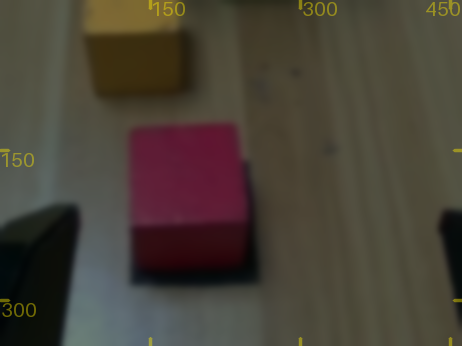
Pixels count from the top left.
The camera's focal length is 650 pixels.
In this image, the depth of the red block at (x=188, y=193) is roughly 0.219 meters.
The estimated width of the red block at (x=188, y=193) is 0.040 meters.
